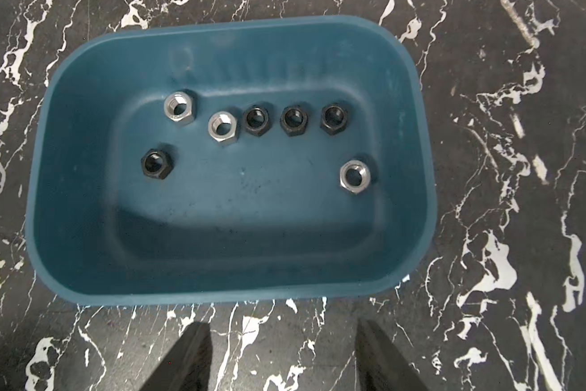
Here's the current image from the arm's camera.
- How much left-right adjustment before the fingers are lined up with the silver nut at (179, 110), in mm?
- Left 94 mm
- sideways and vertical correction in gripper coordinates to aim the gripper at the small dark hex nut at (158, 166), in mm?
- Left 106 mm, then down 24 mm
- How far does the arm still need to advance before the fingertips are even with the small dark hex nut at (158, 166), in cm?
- 15.8 cm
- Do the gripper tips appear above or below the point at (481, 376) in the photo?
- Above
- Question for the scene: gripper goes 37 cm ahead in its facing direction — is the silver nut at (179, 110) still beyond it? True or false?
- False
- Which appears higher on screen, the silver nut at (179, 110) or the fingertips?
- The silver nut at (179, 110)
